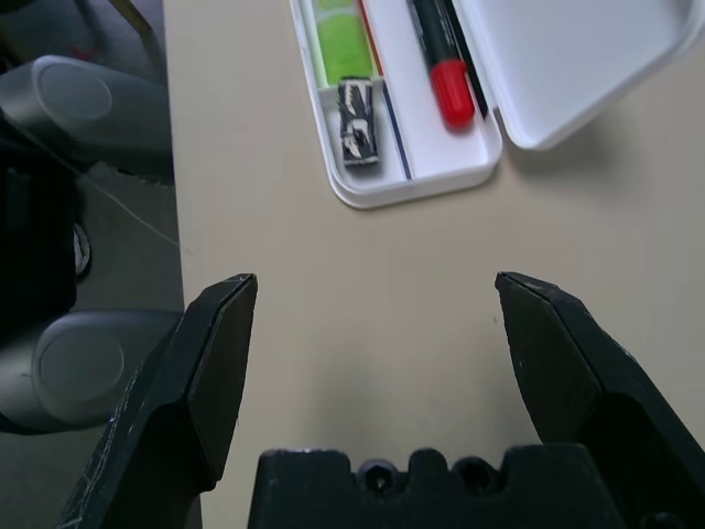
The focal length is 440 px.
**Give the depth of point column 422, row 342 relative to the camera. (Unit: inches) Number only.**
7.9

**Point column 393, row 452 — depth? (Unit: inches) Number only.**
7.4

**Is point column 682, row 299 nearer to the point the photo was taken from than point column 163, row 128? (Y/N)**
Y

